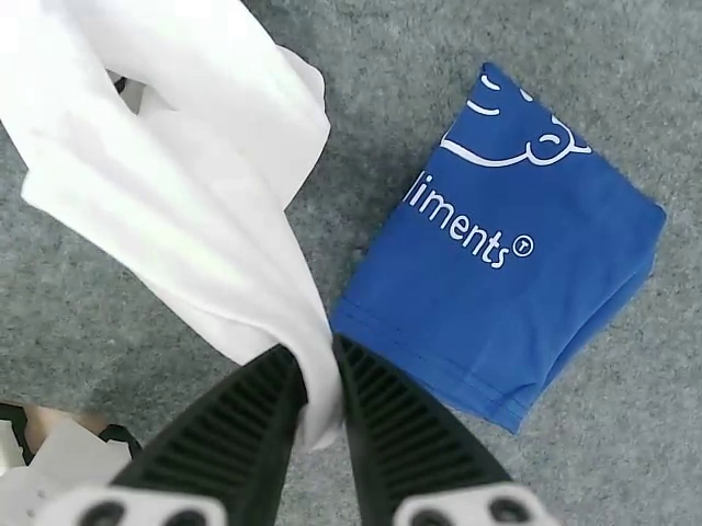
How far is point (358, 45) from where the picture was taken?
A: 256 mm
B: 171 mm
A
How far is the folded blue shirt seen at (517, 263) from where the picture was taken?
A: 619 mm
B: 285 mm
C: 131 mm
B
How far is point (523, 499) from where the picture was taken?
A: 38 mm
B: 53 mm
C: 104 mm
D: 75 mm
D
How far is point (580, 19) from where the picture was taken?
A: 285 mm
B: 179 mm
A
How far is point (474, 410) from where the picture was taken?
A: 283 mm
B: 69 mm
C: 575 mm
D: 140 mm
A
How far is point (629, 494) from where the picture was taken?
A: 791 mm
B: 370 mm
B
Check whether the distance from the camera to point (586, 160) is below 490 mm.
A: Yes
B: No
A
